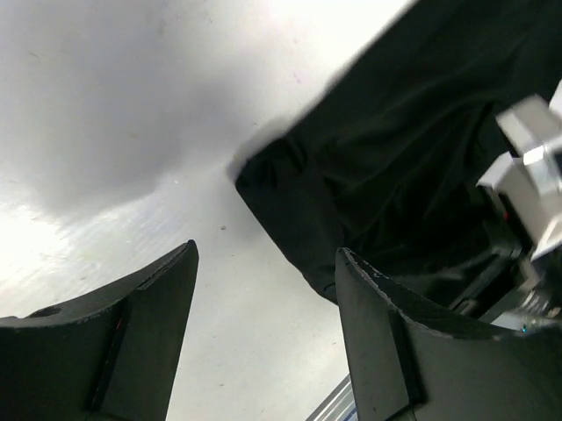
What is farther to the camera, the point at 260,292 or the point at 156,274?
the point at 260,292

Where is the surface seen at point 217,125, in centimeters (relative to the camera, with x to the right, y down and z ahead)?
(-3.3, -4.6, 18.0)

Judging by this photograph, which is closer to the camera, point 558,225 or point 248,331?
point 558,225

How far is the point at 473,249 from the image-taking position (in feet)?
0.645

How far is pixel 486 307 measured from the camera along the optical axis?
214mm

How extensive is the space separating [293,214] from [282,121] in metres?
0.055

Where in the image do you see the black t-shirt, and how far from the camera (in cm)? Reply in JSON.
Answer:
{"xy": [395, 149], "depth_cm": 25.6}

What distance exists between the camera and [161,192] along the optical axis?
7.03 inches

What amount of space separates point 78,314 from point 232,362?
0.724 ft

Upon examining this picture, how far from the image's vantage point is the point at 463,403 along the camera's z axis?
5.2 centimetres

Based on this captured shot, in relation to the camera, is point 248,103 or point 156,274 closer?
point 156,274

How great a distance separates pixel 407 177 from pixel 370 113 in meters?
0.074

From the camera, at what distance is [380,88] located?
0.750 ft

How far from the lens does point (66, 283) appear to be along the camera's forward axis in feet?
0.558

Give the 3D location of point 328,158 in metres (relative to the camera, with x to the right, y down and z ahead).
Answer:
(0.033, -0.036, 0.229)

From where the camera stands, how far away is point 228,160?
0.634 ft

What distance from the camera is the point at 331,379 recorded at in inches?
14.95

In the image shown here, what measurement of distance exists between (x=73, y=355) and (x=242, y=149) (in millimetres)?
148
